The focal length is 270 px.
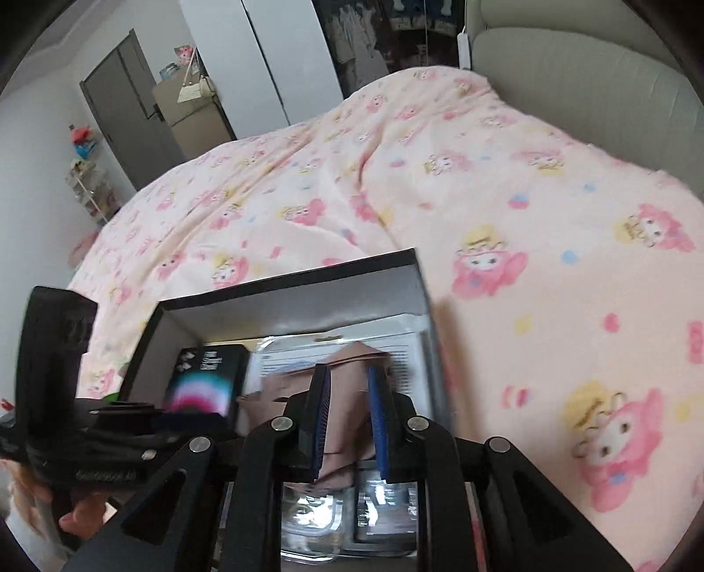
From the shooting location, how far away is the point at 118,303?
17.22 inches

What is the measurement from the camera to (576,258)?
18.2 cm

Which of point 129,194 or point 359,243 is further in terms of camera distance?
point 129,194

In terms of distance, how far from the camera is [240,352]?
0.891 ft

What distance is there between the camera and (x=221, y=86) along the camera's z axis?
117.8 cm

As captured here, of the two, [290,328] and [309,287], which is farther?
[290,328]

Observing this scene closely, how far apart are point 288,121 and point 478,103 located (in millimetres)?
1373

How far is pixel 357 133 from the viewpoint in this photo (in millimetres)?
613

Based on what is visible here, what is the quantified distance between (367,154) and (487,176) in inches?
11.05

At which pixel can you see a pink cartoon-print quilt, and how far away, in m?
(484, 198), 0.298 m

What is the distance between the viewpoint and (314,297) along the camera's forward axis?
0.818 feet

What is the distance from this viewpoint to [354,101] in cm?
74.9

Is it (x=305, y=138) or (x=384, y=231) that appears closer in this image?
(x=384, y=231)

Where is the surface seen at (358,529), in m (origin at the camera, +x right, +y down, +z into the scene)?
(0.007, 0.162, 0.142)

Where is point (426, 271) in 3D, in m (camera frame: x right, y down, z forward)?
(0.085, -0.033, 0.290)

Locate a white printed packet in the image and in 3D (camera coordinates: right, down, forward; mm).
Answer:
(291, 357), at (-56, 54, 255)

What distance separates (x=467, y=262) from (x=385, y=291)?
0.102m

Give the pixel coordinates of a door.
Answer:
[128,110]

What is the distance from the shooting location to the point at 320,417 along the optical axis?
0.083m

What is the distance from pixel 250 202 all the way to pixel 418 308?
47.1 cm
